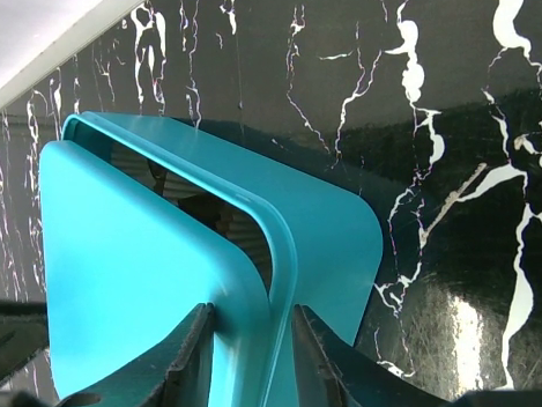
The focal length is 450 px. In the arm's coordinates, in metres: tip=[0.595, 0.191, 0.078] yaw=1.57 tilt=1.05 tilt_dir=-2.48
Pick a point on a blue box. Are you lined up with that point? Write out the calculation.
Blue box: pixel (334, 239)
Going straight down, the gripper lands at: (252, 314)
Error right in the picture ~ 0.011 m
Error up in the picture ~ 0.024 m
Picture right, in the arm's axes = (cos(yaw), sin(yaw)) = (cos(1.57), sin(1.57)) = (0.001, 1.000)
Picture up, in the arm's axes = (-sin(yaw), cos(yaw)) = (-1.000, 0.001)
Move = error right * picture right + error up * picture up = 0.011 * (0.001, 1.000) + 0.024 * (-1.000, 0.001) = (-0.024, 0.011) m
New position = tip + move = (0.595, 0.191) + (-0.024, 0.011) = (0.571, 0.202) m
Length of the move = sqrt((-0.024)**2 + 0.011**2) = 0.026 m
Lined up (within 0.02 m)? 0.026 >= 0.02, so no
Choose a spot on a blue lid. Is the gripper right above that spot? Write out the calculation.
Blue lid: pixel (126, 263)
Going straight down, the gripper lands at: (252, 314)
Error right in the picture ~ -0.074 m
Error up in the picture ~ 0.011 m
Picture right, in the arm's axes = (cos(yaw), sin(yaw)) = (cos(1.57), sin(1.57)) = (0.001, 1.000)
Picture up, in the arm's axes = (-sin(yaw), cos(yaw)) = (-1.000, 0.001)
Move = error right * picture right + error up * picture up = -0.074 * (0.001, 1.000) + 0.011 * (-1.000, 0.001) = (-0.011, -0.074) m
New position = tip + move = (0.595, 0.191) + (-0.011, -0.074) = (0.584, 0.117) m
Length of the move = sqrt((-0.011)**2 + (-0.074)**2) = 0.075 m
Lined up (within 0.02 m)? 0.075 >= 0.02, so no
